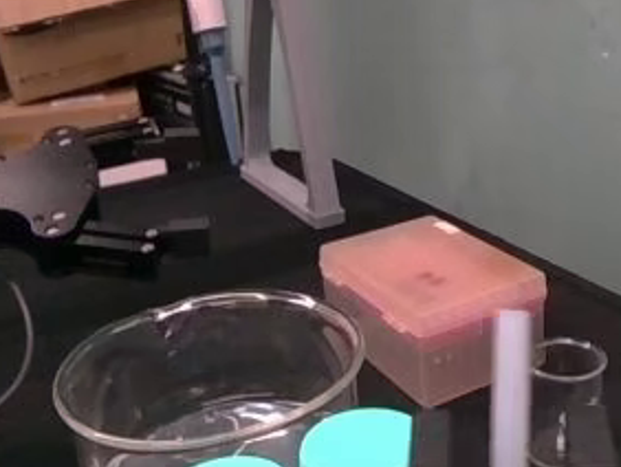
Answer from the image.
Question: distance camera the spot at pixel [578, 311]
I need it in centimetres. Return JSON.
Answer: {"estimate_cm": 53.2}

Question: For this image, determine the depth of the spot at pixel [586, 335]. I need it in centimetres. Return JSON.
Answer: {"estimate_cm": 50.3}

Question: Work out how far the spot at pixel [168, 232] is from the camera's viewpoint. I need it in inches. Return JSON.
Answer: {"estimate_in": 16.5}

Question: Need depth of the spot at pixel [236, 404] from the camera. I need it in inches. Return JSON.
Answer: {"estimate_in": 12.7}

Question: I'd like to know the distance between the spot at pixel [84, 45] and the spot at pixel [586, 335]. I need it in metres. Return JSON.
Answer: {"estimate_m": 1.553}

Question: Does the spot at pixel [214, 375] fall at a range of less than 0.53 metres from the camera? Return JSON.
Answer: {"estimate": true}

